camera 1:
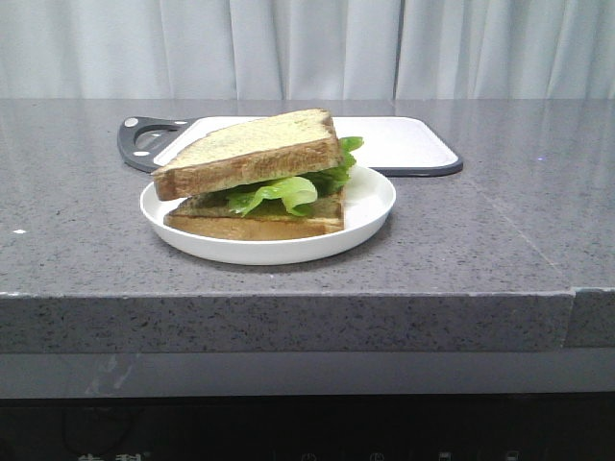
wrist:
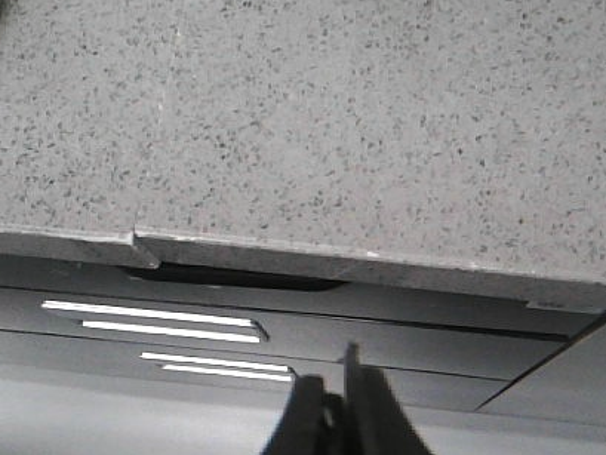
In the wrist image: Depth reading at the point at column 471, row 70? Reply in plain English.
30.8 centimetres.
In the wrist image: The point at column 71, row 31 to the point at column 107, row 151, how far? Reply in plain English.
That's roughly 6.3 centimetres.
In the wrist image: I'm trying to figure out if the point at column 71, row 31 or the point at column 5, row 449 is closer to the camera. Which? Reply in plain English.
It's the point at column 71, row 31.
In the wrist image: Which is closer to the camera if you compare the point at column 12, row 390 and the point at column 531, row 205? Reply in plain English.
Should be the point at column 531, row 205.
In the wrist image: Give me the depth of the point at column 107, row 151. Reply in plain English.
31.0 centimetres, roughly.
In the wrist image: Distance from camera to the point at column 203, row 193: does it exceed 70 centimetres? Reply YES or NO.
NO
